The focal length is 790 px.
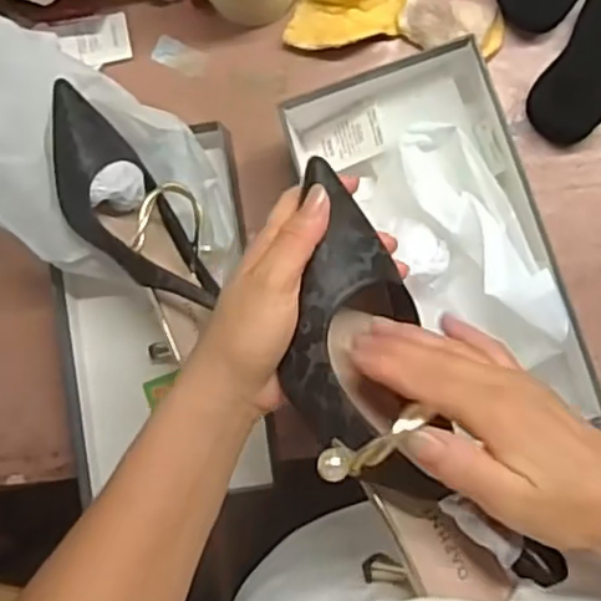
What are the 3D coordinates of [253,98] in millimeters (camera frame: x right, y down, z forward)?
(-41, -177, 685)

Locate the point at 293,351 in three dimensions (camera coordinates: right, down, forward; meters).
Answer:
(-0.004, 0.026, 0.409)

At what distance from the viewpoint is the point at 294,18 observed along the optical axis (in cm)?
66.7

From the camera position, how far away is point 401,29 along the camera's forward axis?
649mm

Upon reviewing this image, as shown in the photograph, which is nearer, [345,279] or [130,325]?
[345,279]

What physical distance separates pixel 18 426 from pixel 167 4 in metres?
0.40

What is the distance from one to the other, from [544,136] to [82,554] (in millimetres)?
475

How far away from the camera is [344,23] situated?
65.1cm

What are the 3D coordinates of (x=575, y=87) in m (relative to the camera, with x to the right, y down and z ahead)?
(0.222, -0.172, 0.619)

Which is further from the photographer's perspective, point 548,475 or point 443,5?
point 443,5

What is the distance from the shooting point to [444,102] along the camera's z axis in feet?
2.00

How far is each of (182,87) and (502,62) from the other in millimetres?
278

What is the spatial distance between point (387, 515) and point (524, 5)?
1.485ft

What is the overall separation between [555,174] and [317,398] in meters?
0.35

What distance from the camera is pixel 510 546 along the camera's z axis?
37.3 cm

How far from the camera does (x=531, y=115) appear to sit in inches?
25.20

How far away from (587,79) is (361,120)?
0.605 feet

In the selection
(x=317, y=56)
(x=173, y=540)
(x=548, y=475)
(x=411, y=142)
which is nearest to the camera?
(x=548, y=475)

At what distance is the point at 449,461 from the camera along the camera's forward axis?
0.35m

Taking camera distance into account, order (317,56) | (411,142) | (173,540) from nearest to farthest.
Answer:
1. (173,540)
2. (411,142)
3. (317,56)

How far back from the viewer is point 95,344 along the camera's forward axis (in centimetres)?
69.7

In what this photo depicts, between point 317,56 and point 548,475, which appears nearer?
point 548,475

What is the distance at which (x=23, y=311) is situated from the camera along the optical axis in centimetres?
70.8
